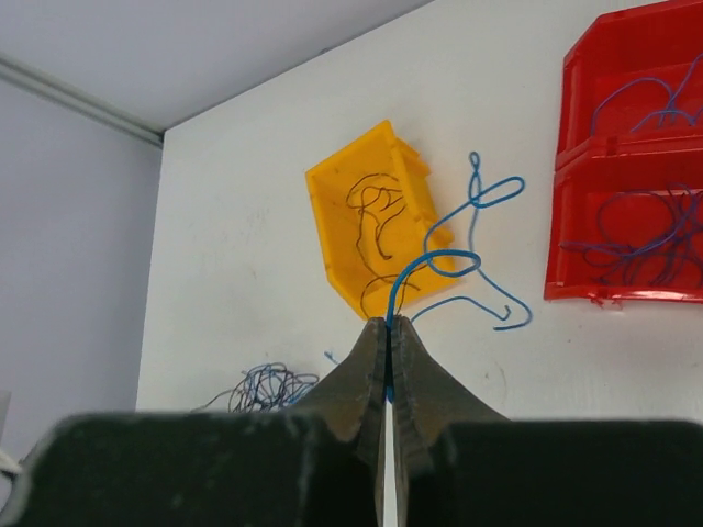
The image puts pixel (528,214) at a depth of 18.3 inches.
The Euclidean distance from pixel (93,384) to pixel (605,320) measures 30.4 inches.
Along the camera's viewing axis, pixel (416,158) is 20.6 inches out.
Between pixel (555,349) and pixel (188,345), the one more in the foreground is pixel (555,349).
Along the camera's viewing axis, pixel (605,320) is 15.9 inches out.
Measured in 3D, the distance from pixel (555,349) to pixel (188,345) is 21.2 inches.
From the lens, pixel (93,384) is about 31.7 inches away.
